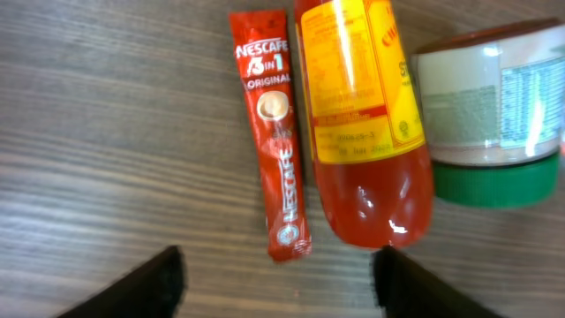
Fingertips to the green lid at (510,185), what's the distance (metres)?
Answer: My estimate: 0.118 metres.
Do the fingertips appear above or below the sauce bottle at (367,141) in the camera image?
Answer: The fingertips appear below the sauce bottle at (367,141) in the camera image.
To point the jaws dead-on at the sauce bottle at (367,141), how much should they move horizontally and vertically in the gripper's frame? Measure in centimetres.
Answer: Go 3.8 centimetres to the right and 2.4 centimetres up.
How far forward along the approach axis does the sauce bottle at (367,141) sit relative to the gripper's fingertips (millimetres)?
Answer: Still 46 millimetres.
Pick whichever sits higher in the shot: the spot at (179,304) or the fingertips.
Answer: The fingertips are higher in the shot.
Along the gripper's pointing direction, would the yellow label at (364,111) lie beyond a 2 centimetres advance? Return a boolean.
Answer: True
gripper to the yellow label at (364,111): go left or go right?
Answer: Hmm, right.
